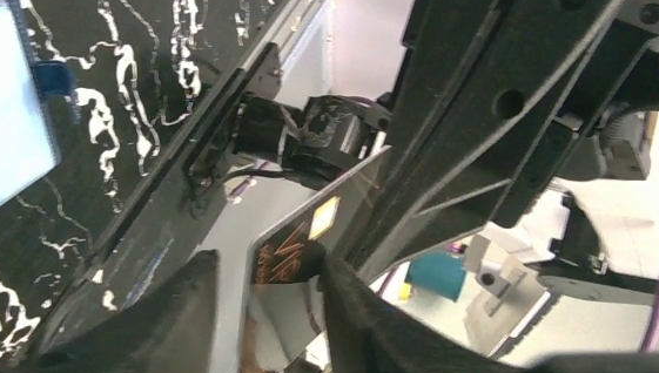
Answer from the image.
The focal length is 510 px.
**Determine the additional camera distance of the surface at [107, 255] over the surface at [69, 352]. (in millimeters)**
314 millimetres

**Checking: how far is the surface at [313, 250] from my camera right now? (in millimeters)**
142 millimetres

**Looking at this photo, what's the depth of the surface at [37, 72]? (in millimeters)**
261 millimetres

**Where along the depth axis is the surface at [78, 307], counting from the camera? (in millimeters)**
364 millimetres

